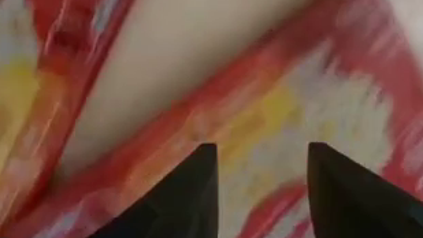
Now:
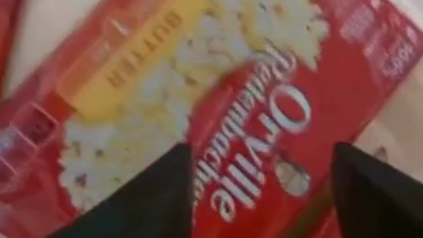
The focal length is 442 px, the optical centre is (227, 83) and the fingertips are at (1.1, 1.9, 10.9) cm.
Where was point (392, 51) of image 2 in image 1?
out of view
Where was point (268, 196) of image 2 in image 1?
out of view
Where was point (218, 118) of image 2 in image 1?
[275, 227]
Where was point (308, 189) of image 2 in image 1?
out of view
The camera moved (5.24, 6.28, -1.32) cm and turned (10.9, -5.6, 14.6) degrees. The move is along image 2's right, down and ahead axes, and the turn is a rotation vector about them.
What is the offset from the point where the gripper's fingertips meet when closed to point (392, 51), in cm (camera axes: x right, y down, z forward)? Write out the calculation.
Match in image 1: out of view, so can't triangulate
Estimated depth ≈ 17.7 cm
Right of the camera = (x - centre x) × depth / focal length = (392 - 227) × 17.7 / 442 = 6.6 cm
Down from the camera = (y - centre y) × depth / focal length = (51 - 83) × 17.7 / 442 = -1.3 cm
From the fingertips = (right, down, depth) - fingertips = (6.6, -1.3, 17.7) - (1.1, 1.9, 10.9) = (5.5, -3.2, 6.8) cm
Between the fingers? no
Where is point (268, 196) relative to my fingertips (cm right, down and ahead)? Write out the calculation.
Match in image 1: out of view, so can't triangulate
Estimated depth ≈ 16.2 cm
Right of the camera = (x - centre x) × depth / focal length = (268 - 227) × 16.2 / 442 = 1.5 cm
Down from the camera = (y - centre y) × depth / focal length = (196 - 83) × 16.2 / 442 = 4.1 cm
From the fingertips = (right, down, depth) - fingertips = (1.5, 4.1, 16.2) - (1.1, 1.9, 10.9) = (0.4, 2.2, 5.3) cm
Between the fingers? no
